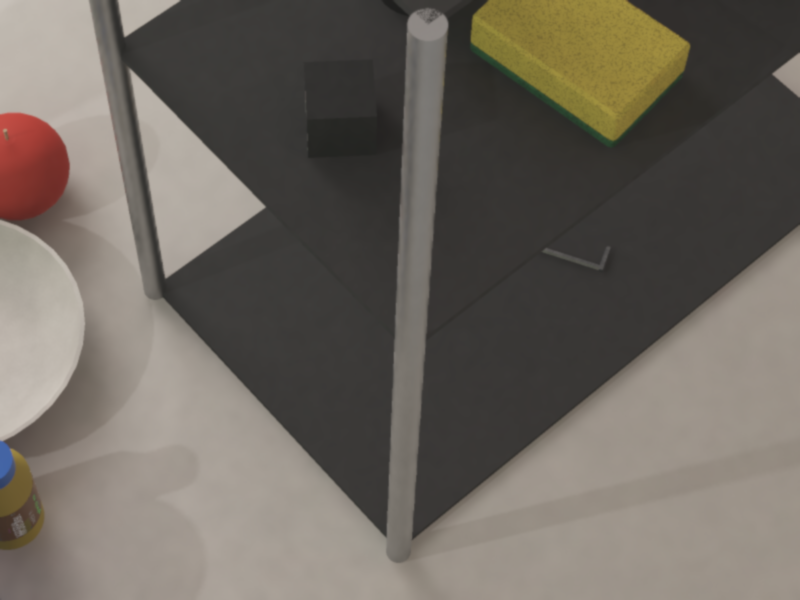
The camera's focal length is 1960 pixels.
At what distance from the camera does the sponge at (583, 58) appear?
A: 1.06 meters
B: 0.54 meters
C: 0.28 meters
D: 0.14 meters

A

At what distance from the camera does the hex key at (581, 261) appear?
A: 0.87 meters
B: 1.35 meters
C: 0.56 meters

B

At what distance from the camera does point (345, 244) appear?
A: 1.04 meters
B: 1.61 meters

A

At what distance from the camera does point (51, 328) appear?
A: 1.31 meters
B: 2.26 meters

A

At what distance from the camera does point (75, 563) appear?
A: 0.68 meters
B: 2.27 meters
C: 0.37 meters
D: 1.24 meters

D

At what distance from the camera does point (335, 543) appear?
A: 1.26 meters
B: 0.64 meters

A

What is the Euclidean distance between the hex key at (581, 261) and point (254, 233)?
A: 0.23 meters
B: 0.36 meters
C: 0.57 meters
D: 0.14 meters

A

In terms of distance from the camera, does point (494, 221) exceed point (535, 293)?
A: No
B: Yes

A

